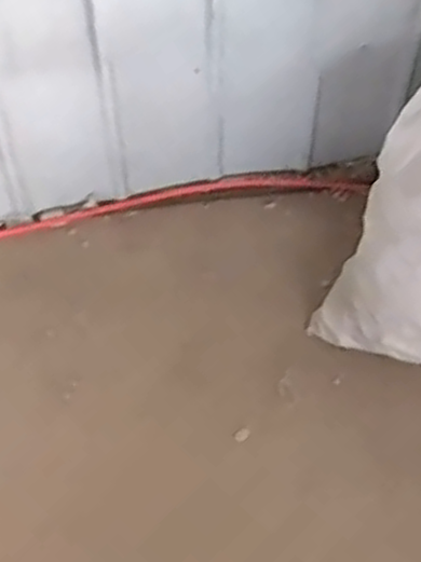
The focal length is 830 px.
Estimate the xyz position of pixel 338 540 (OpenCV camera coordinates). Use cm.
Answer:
(29.7, 60.6, 188.4)

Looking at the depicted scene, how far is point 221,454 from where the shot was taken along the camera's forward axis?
1803mm

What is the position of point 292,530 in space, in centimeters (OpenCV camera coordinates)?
(18.8, 57.6, 187.6)

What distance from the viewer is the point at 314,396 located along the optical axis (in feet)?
5.883

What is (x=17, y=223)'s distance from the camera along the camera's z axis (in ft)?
6.546

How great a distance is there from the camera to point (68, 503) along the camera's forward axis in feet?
5.118

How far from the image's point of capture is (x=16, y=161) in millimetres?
1914

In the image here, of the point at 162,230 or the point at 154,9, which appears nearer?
the point at 154,9

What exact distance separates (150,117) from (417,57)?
2.050 ft

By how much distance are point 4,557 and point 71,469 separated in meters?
0.195

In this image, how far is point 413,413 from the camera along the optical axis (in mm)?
1787

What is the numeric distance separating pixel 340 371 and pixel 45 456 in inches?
25.28

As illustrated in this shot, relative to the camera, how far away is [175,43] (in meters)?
1.803

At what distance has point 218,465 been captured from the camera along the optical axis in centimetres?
181.3

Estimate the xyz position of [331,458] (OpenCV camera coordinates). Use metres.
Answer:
(0.274, 0.403, 1.838)

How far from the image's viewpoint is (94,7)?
1662 mm

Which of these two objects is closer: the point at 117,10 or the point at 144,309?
the point at 117,10

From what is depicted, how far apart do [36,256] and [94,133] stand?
319mm

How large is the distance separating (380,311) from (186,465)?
0.532 metres

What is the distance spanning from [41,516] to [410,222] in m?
0.877
